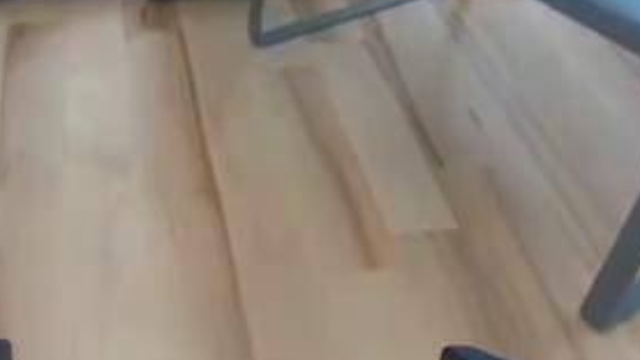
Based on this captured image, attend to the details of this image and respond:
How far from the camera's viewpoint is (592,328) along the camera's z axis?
1.361 ft

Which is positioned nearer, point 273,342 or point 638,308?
point 273,342

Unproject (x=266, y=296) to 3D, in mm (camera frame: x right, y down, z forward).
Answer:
(-29, 63, 401)

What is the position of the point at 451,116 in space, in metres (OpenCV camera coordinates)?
(0.086, -0.042, 0.542)

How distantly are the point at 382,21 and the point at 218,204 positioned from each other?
249 millimetres

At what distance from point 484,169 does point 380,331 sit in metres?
0.15

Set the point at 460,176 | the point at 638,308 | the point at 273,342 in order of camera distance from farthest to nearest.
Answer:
1. the point at 460,176
2. the point at 638,308
3. the point at 273,342

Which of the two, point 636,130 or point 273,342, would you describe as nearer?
point 273,342

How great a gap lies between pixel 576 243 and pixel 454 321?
3.99 inches

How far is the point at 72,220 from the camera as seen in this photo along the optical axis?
423 mm

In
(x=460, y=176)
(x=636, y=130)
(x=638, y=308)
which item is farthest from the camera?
(x=636, y=130)

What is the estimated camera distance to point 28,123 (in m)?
0.48

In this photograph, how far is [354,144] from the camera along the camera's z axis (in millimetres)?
507

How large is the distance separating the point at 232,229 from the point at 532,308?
166 mm

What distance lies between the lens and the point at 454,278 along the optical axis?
0.43 m

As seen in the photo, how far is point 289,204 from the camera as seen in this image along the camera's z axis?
45.8 centimetres

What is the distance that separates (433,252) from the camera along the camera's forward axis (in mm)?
441

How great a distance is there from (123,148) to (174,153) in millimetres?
33

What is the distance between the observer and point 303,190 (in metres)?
0.47

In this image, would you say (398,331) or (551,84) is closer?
(398,331)

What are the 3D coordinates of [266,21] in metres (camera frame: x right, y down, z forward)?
(-0.045, -0.125, 0.609)

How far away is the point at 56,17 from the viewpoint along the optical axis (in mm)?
587

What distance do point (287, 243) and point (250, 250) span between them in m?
0.02
